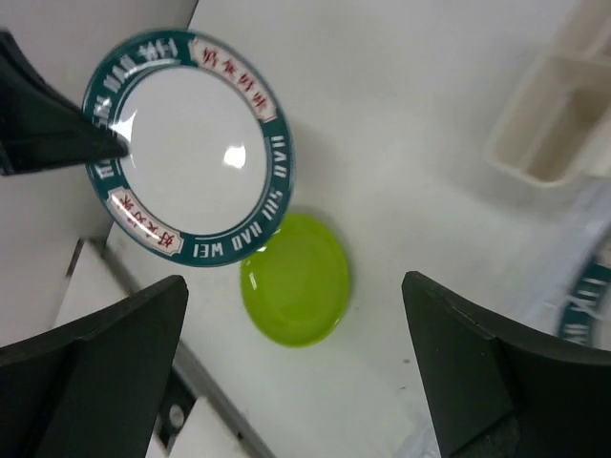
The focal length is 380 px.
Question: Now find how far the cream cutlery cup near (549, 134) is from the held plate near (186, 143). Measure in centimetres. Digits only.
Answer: 30

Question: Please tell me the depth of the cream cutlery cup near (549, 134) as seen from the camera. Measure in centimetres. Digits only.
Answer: 31

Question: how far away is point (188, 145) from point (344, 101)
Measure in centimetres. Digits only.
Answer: 19

